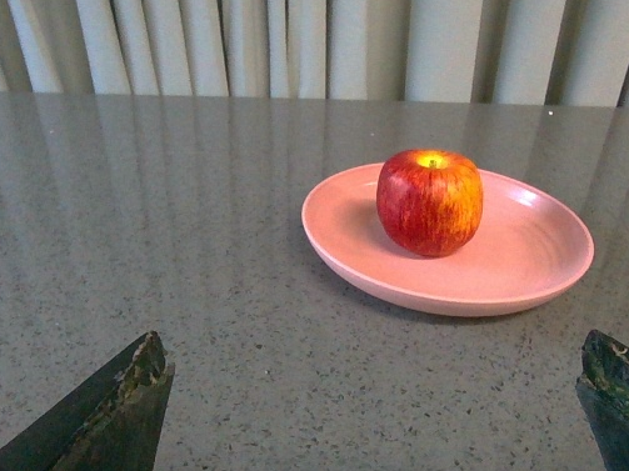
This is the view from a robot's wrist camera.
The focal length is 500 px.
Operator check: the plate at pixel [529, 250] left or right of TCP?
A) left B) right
B
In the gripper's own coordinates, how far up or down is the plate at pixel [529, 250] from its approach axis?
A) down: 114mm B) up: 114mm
A
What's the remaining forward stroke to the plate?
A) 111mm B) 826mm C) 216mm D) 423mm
C
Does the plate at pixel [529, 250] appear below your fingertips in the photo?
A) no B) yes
A
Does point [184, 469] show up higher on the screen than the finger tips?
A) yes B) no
B
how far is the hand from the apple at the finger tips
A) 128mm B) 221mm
B
